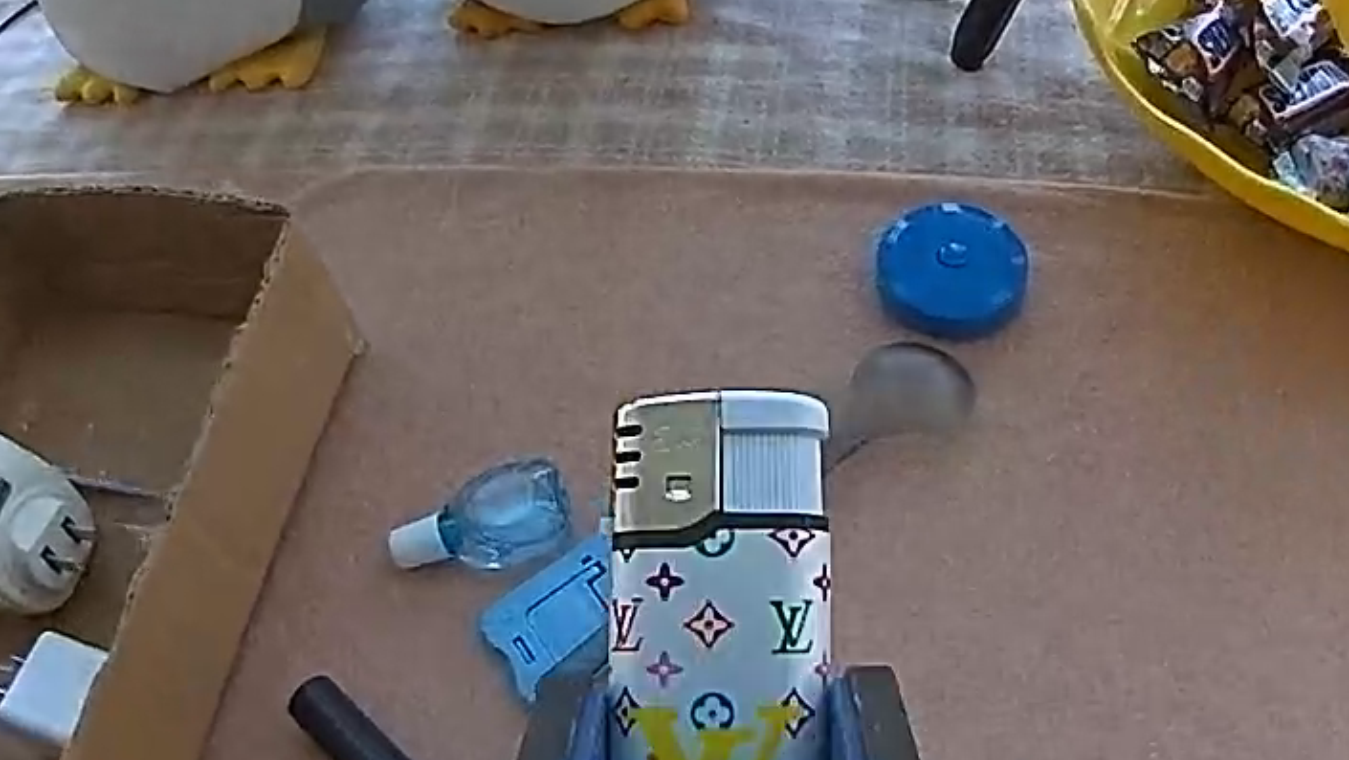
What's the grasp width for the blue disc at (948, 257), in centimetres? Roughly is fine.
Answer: 5 centimetres
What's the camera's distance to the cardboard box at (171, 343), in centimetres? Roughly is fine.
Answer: 41 centimetres
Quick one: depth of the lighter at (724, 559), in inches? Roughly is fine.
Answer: 5 inches
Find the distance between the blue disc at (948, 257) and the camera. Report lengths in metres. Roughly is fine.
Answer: 0.38 metres
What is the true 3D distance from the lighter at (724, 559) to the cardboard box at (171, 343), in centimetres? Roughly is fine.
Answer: 36 centimetres
